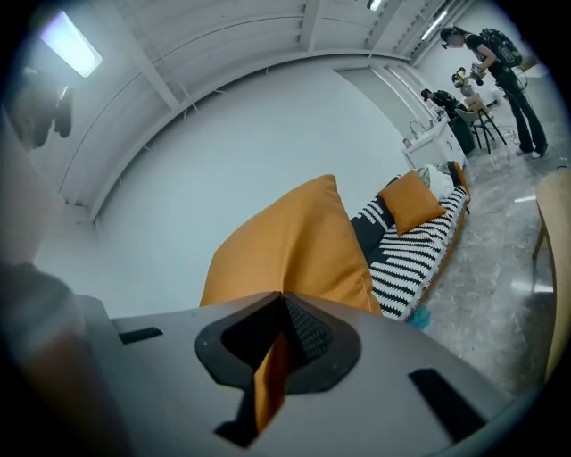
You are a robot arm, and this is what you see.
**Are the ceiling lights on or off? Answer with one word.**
On

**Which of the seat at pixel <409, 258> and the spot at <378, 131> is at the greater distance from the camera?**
The spot at <378, 131>.

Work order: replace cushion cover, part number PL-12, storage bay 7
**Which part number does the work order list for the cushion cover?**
The work order lists part number PL-12.

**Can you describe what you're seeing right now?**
My gripper is up against an orange pillow near a couch with a black-and-white striped cover, in a white-walled room where people in dark clothes are over on the right.

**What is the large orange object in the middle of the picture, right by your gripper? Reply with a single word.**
Pillow

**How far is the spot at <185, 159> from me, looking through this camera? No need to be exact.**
Roughly 1.11 metres.

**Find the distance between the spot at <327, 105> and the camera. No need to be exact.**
Roughly 1.21 metres.

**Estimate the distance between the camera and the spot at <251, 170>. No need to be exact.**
Roughly 1.14 metres.

